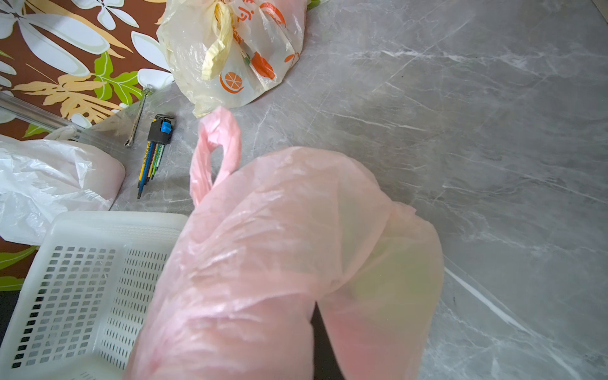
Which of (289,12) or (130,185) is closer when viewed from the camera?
(289,12)

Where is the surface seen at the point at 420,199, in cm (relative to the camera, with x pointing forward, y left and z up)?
(23.6, -13.0, -1.0)

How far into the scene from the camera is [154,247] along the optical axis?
0.384m

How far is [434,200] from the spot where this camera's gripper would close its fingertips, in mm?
200

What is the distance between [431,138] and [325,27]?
0.262m

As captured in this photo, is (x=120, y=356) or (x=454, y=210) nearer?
(x=454, y=210)

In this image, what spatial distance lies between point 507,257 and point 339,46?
0.336 metres

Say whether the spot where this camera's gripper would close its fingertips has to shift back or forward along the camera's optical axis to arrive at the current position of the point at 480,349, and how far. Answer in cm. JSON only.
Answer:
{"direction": "forward", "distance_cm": 9.0}

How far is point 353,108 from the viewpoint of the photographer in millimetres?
302

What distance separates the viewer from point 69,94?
59.8cm

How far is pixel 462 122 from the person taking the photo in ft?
0.785

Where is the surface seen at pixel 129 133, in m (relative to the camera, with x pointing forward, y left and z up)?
(0.553, 0.448, 0.136)

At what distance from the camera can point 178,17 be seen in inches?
11.56

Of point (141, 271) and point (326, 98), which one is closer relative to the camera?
point (326, 98)

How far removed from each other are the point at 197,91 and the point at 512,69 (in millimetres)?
413

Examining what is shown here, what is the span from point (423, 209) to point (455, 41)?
8.12 inches

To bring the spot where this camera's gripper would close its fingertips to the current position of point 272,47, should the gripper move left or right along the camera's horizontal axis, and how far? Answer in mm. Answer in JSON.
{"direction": "left", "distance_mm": 48}

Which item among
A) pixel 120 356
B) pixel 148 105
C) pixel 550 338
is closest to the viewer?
pixel 550 338

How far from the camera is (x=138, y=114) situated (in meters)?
0.556

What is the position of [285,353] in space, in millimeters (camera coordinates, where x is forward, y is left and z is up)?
(65, 5, -47)

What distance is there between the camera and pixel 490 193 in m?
0.211

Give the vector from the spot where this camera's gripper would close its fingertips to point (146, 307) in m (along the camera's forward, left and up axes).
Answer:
(0.259, 0.260, -0.132)

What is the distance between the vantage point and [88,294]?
376 millimetres

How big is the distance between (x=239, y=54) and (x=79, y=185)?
38.5cm

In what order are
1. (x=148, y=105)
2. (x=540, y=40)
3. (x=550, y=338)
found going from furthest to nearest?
(x=148, y=105) → (x=540, y=40) → (x=550, y=338)

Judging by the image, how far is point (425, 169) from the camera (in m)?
0.242

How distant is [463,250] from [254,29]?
368mm
